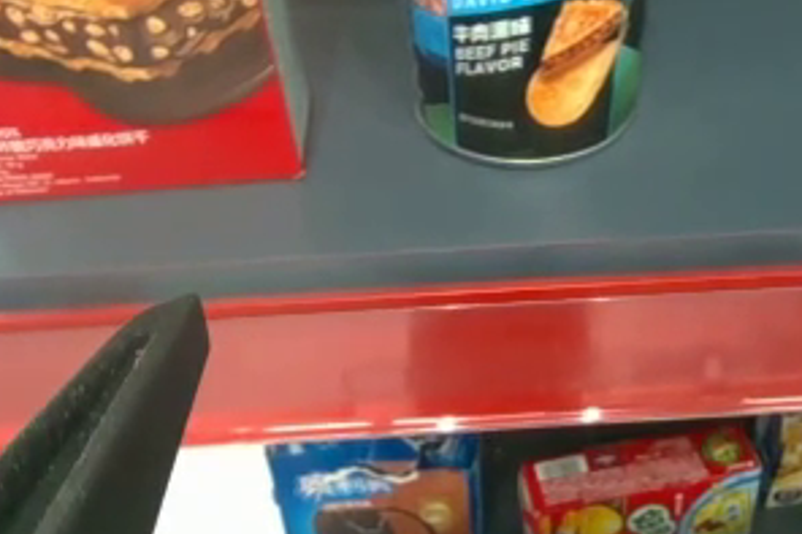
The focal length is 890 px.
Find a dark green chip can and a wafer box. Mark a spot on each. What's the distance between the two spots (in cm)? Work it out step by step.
Dark green chip can: pixel (529, 23), depth ≈ 21.6 cm
Wafer box: pixel (90, 23), depth ≈ 20.7 cm
Difference in the image plane ≈ 10.4 cm
Depth difference = 21.6 − 20.7 = 0.9 cm
Total distance = √(difference in the image plane² + depth difference²) = √(10.4² + 0.9²) = 10.4 cm
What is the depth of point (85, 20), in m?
0.21
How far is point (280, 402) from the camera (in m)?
0.23
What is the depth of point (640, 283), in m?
0.22
